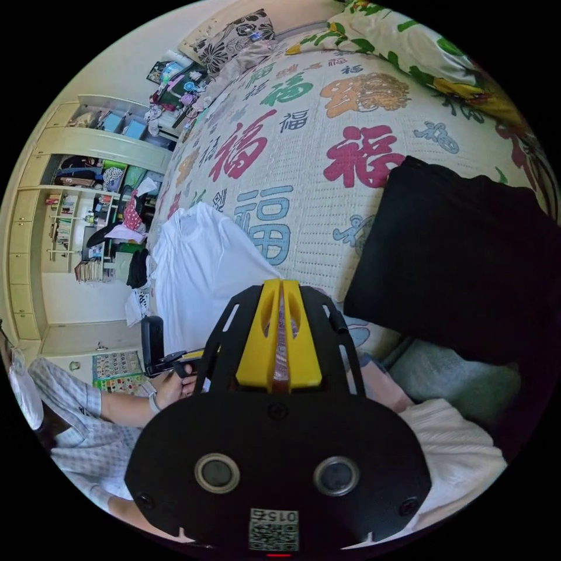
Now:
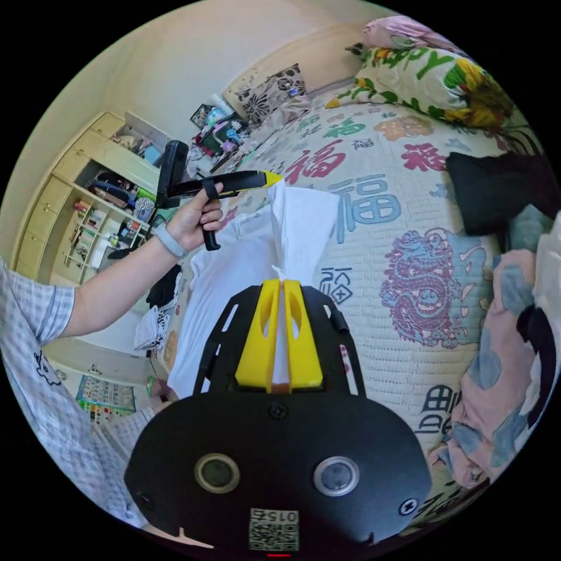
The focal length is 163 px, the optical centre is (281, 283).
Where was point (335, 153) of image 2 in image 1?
[258, 136]
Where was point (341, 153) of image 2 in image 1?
[263, 139]
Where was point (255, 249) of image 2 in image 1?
[187, 258]
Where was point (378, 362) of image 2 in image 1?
hidden
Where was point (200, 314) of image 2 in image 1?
[165, 303]
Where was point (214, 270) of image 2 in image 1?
[168, 265]
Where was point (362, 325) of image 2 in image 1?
hidden
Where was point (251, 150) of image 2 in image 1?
[205, 107]
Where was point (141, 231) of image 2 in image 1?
[114, 201]
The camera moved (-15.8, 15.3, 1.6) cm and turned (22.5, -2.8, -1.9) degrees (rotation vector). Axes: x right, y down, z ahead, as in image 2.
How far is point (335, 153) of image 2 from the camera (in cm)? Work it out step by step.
In image 1: (258, 136)
Lens distortion: too large to triangulate
Depth by eye ≈ 32.2 cm
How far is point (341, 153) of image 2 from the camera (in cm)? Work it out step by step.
In image 1: (263, 139)
Lens distortion: too large to triangulate
Depth by eye ≈ 30.7 cm
